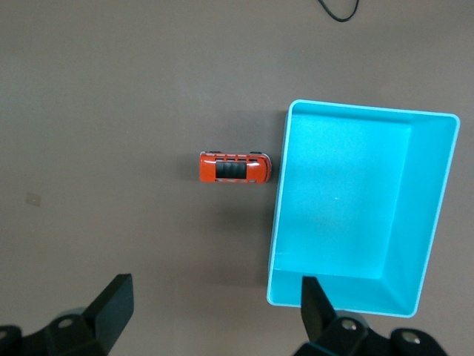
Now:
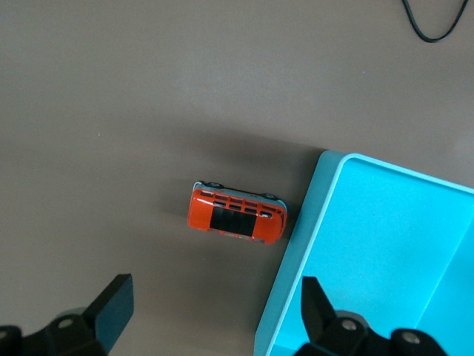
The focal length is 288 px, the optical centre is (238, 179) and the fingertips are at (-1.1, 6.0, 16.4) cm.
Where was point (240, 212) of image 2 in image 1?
[234, 163]
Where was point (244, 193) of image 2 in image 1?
[236, 153]
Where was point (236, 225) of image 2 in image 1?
[234, 172]
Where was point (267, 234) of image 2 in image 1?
[257, 176]
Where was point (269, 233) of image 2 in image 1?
[259, 174]
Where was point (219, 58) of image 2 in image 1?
[201, 62]
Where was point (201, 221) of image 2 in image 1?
[209, 175]
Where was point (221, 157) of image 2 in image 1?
[215, 132]
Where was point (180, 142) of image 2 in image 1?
[185, 126]
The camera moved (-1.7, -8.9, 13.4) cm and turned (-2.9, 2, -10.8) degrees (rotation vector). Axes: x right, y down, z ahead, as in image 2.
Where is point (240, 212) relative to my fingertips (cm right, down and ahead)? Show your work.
Match in image 1: (234, 163)
Lens distortion: small
With the camera's turn undone = (234, 163) rotated by (2.9, -2, 10.8) degrees = (228, 147)
Parallax in y = 147 − 212 = -65 px
Pixels from centre = 147 − 179 = -32 px
Depth = (focal length × move down − pixels from centre × move ahead) / parallax = (288 × (-8.9) − (-32) × 13.4) / (-65) = (-2563.2 − (-428.8)) / (-65) = -2134.4 / (-65) = 32.8 cm
Right of the camera = (x − centre x) × depth / focal length = (240 − 238) × 32.8 / 288 = 0.2 cm
Down from the camera = (y − centre y) × depth / focal length = (212 − 179) × 32.8 / 288 = 3.8 cm
From the fingertips = (right, down, depth) − fingertips = (0.2, 3.8, 32.8) − (-1.1, 6.0, 16.4) = (1.3, -2.2, 16.4) cm
If I closed now, would that point be between the fingertips? no
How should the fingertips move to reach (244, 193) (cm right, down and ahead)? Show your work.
Match in image 1: (236, 153)
Lens distortion: small
With the camera's turn undone = (236, 153) rotated by (2.9, -2, 10.8) degrees = (232, 137)
Parallax in y = 137 − 193 = -56 px
Pixels from centre = 137 − 179 = -42 px
Depth = (focal length × move down − pixels from centre × move ahead) / parallax = (288 × (-8.9) − (-42) × 13.4) / (-56) = (-2563.2 − (-562.8)) / (-56) = -2000.4 / (-56) = 35.7 cm
Right of the camera = (x − centre x) × depth / focal length = (244 − 238) × 35.7 / 288 = 0.7 cm
Down from the camera = (y − centre y) × depth / focal length = (193 − 179) × 35.7 / 288 = 1.7 cm
From the fingertips = (right, down, depth) − fingertips = (0.7, 1.7, 35.7) − (-1.1, 6.0, 16.4) = (1.8, -4.3, 19.3) cm
If I closed now, would that point be between the fingertips? no
